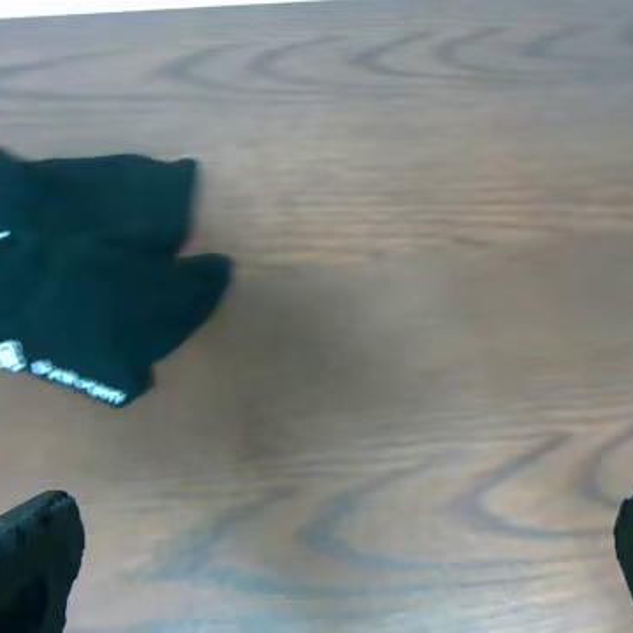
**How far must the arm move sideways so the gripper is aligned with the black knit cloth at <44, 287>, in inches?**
The left/right displacement of the black knit cloth at <44, 287> relative to the tool tip is 8.6 inches left.

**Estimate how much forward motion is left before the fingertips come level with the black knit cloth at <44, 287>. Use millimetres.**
Looking down the gripper's axis, the fingertips are behind the black knit cloth at <44, 287> by 300 millimetres.

